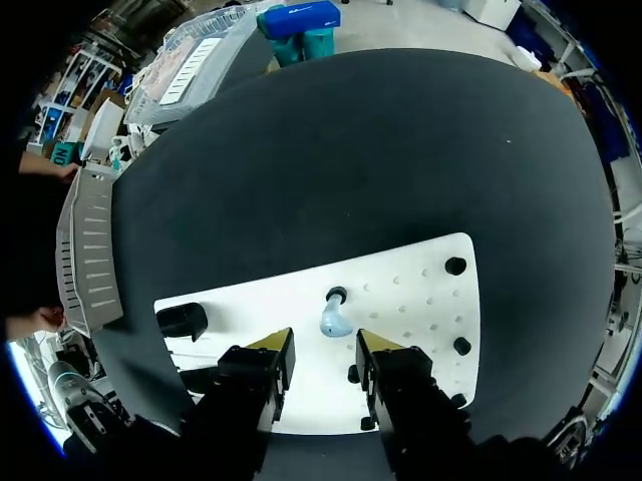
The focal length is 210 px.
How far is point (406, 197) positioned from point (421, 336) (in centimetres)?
9.7

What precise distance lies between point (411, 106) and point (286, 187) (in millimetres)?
121

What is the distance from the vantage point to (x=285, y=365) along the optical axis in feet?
0.263

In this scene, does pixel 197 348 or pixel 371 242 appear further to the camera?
pixel 197 348

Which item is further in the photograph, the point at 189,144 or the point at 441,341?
the point at 189,144

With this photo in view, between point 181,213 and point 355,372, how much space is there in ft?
0.662

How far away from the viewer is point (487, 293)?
0.411 ft

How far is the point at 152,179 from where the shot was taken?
0.174m

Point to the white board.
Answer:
(401, 291)

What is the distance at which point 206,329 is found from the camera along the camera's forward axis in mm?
146

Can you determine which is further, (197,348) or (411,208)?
(197,348)

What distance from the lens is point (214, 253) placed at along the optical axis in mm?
159

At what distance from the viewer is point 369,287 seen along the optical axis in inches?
5.23

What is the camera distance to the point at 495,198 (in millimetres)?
121

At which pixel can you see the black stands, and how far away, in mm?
(183, 321), 131 mm

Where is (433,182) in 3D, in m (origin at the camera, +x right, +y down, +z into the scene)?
(0.077, -0.049, 0.130)

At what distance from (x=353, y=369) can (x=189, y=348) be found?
159mm

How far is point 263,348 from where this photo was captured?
0.278 feet

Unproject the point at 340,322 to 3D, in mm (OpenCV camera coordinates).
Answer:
(8, 37, 106)
